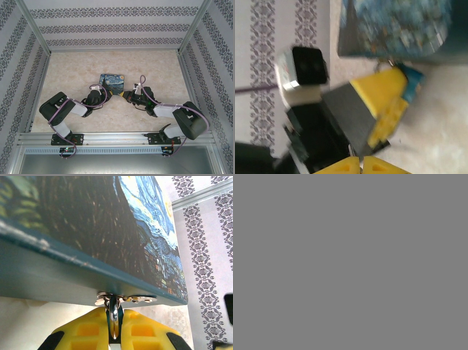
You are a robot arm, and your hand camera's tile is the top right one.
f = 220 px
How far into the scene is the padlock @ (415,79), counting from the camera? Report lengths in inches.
6.3 in.
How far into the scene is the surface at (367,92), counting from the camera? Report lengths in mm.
159 mm.
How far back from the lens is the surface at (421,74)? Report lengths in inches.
6.3 in.
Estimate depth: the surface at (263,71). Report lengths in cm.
69.2 cm.
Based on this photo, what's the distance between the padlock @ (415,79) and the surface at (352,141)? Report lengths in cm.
6.6 cm.
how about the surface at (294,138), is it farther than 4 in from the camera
Yes.
